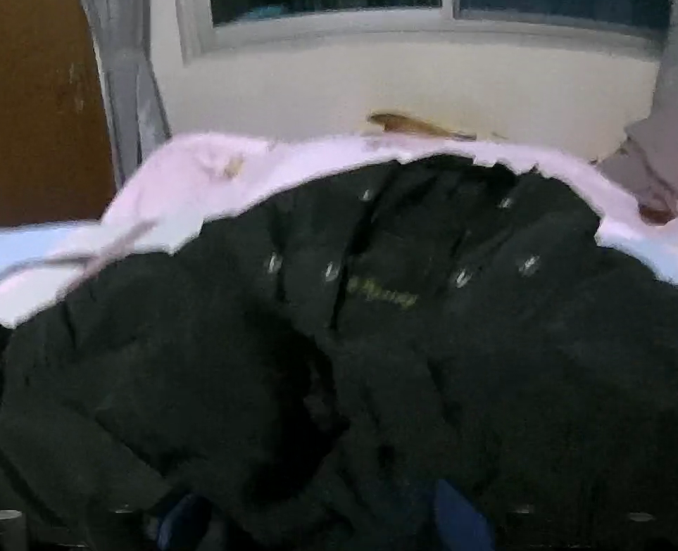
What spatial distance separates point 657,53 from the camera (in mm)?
1361

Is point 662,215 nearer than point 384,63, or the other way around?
point 662,215

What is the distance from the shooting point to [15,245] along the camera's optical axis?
0.450 meters

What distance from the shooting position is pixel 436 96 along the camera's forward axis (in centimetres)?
154.7

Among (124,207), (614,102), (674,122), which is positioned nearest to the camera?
(124,207)

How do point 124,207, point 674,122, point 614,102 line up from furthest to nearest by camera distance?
1. point 614,102
2. point 674,122
3. point 124,207

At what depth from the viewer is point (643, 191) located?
3.730 feet

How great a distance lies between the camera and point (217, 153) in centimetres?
96.8

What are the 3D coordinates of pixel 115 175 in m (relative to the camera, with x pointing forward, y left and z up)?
(1.610, 0.727, 0.350)

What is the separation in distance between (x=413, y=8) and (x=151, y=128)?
2.964 ft

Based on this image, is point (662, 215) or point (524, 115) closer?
point (662, 215)

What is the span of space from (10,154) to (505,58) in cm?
182.2

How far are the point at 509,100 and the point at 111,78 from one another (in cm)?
124.4

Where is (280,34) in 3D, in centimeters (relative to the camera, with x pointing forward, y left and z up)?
(156.7, 18.1, 78.2)

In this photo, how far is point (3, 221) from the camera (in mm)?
1906

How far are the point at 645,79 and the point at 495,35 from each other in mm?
501

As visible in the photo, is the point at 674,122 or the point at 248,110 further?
the point at 248,110

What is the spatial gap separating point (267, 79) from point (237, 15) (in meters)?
0.257

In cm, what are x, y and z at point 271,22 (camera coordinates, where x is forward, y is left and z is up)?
(155.3, 20.9, 82.5)

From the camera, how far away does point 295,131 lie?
5.422ft

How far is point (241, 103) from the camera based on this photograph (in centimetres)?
164.7

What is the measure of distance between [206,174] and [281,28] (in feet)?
2.953

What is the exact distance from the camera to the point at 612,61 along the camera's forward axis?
4.602 feet
